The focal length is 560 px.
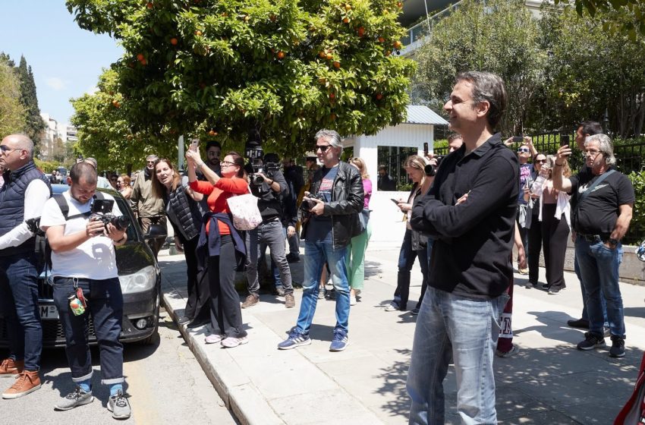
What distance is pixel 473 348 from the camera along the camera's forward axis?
256 centimetres

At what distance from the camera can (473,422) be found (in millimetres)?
2547

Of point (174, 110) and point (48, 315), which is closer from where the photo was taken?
point (48, 315)

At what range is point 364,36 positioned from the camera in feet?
26.7

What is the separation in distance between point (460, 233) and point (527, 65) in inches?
883

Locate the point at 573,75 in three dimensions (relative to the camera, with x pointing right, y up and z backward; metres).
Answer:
(9.87, 5.39, -22.08)

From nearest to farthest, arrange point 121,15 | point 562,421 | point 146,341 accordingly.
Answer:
1. point 562,421
2. point 146,341
3. point 121,15

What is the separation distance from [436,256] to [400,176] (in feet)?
43.6

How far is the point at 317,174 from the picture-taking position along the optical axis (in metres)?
5.61

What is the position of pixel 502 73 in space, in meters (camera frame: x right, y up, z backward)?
(7.40, 5.72, -23.03)

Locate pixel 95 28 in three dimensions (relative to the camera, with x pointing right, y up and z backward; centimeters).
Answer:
(-294, 239, -729)

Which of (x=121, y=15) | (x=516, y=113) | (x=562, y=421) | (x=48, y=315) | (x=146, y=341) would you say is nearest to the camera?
(x=562, y=421)

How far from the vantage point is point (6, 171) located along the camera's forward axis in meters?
4.84

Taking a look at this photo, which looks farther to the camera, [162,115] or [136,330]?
[162,115]

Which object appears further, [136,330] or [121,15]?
[121,15]

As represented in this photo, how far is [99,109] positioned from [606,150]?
24.9 meters

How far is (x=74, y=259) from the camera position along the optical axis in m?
4.13

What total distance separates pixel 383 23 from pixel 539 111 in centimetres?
1926

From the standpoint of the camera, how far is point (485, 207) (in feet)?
8.03

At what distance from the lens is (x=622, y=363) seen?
4.80 meters

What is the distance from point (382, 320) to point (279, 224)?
1.96 metres

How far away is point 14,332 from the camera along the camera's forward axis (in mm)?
4852

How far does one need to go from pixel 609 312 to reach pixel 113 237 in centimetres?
425
